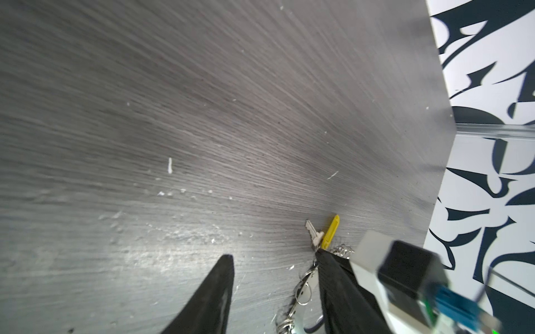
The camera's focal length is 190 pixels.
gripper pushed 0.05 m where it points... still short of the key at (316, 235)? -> Yep
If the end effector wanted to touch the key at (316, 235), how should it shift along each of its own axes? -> Measured from the fingertips in the gripper's frame, the key at (316, 235) lies 5.7 cm right, 10.5 cm down and 11.4 cm forward.
